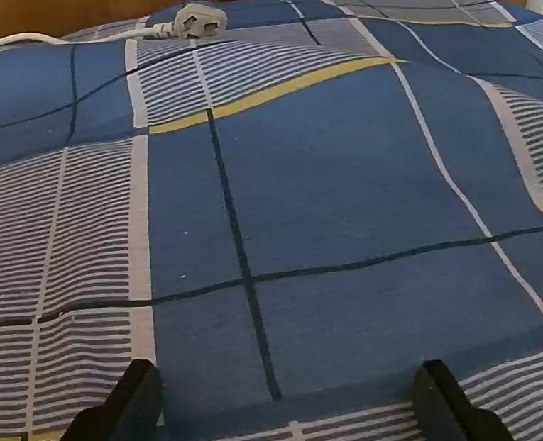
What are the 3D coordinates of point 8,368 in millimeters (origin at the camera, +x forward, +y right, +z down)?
(120, -88, 48)

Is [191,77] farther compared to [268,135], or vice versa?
[191,77]

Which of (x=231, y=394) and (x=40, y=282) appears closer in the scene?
(x=231, y=394)

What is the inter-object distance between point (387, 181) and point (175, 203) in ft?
0.294

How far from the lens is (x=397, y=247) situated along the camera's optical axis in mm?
155

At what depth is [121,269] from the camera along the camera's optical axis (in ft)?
0.495

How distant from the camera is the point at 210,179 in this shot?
187mm

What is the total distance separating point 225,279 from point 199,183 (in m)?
0.054

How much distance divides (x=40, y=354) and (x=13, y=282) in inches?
1.51

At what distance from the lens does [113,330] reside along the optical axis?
0.131 m

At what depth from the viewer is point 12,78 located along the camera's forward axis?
0.878 feet

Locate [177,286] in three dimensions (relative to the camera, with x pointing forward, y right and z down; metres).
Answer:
(0.145, -0.032, 0.022)

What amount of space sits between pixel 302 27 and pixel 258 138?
6.58 inches

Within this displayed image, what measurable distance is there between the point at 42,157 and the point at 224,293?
13.6 cm

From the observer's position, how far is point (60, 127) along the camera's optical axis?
0.750 ft

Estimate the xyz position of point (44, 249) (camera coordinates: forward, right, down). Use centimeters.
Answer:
(16.0, -9.2, 1.0)

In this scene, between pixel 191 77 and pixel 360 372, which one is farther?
pixel 191 77

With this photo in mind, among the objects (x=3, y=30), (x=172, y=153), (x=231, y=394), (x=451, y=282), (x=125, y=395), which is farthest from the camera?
(x=3, y=30)

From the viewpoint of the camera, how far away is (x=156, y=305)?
0.139m

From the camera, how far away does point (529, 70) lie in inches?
11.17

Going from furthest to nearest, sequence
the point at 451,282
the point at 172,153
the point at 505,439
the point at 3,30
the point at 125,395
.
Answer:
1. the point at 3,30
2. the point at 172,153
3. the point at 451,282
4. the point at 125,395
5. the point at 505,439

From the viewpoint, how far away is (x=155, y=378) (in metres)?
0.107

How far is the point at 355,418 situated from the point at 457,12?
399 millimetres
